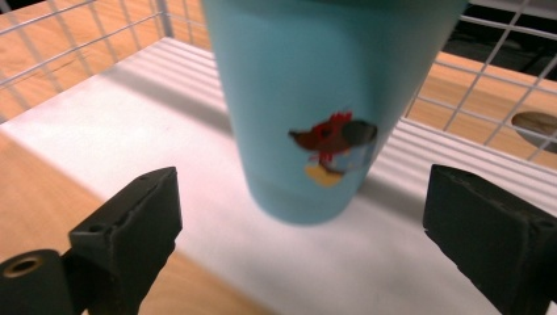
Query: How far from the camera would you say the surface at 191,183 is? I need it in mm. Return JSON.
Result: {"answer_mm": 175}
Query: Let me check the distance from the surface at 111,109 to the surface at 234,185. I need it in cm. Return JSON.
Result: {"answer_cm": 12.3}
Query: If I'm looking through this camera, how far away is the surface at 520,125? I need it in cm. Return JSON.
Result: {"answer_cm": 23.8}
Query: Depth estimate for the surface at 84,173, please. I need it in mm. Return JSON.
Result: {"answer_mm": 180}
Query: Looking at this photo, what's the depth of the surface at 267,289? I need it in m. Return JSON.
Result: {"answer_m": 0.137}
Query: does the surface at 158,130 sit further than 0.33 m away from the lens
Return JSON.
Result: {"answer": false}
